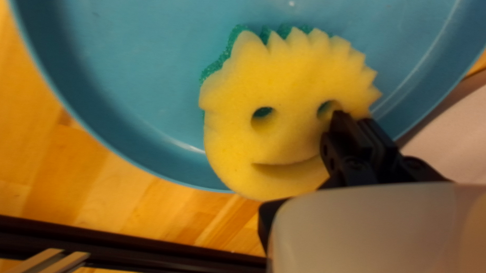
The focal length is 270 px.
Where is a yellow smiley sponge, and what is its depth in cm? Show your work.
Location: (283, 127)
Edges: (227, 186), (328, 36)
Size in the image = sqrt((328 - 227)^2 + (186 - 36)^2) = 181 px
Physical size ≈ 9.5 cm
Depth = focal length * physical size / size in the image = 270 * 9.5 / 181 = 14.2 cm
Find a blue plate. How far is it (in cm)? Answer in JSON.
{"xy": [127, 91], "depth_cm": 15.4}
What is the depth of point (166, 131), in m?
0.175
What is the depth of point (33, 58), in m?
0.113
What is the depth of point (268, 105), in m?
0.136
